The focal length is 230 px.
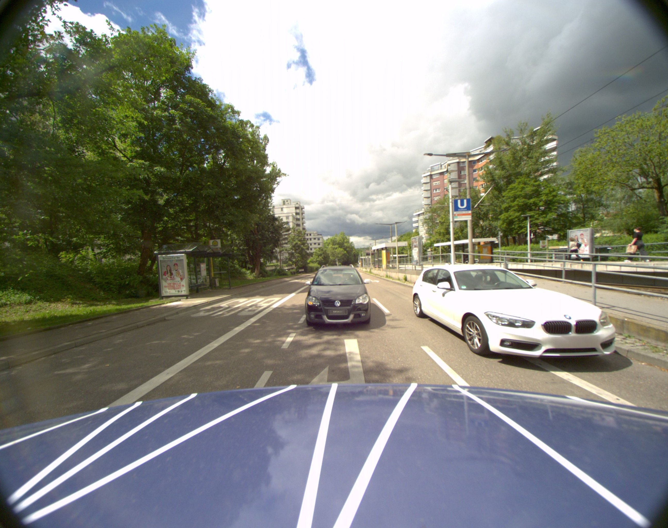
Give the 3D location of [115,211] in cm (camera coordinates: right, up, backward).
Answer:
(-720, 179, -768)

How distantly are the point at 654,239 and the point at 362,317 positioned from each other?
28.9 m

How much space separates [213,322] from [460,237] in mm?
56259

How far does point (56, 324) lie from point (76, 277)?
27.6 ft

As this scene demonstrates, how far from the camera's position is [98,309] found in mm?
10483

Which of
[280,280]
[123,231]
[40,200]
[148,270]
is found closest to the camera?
[40,200]

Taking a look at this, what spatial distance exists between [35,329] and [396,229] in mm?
19731

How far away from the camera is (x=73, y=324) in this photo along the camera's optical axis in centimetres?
698

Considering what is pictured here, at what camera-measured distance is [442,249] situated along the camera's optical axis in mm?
52862

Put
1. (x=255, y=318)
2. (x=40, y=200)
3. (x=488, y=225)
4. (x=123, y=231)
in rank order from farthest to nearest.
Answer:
(x=488, y=225) > (x=123, y=231) > (x=255, y=318) > (x=40, y=200)

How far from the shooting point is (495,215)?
49359 millimetres

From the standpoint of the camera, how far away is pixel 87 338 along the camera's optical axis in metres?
5.68

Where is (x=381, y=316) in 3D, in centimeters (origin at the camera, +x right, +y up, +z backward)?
(143, -155, -729)

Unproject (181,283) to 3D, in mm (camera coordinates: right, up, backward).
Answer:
(-7503, -843, -11410)

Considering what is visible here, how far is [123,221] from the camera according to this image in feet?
39.0

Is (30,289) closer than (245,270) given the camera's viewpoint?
Yes

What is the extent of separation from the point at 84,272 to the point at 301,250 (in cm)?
3593

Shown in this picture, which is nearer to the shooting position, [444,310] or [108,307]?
[444,310]

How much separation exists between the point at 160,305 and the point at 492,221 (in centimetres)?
5026

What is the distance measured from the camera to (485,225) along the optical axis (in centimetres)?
4506

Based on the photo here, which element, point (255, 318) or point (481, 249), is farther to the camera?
point (481, 249)

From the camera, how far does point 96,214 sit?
25.4ft

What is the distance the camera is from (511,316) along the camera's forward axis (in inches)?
135
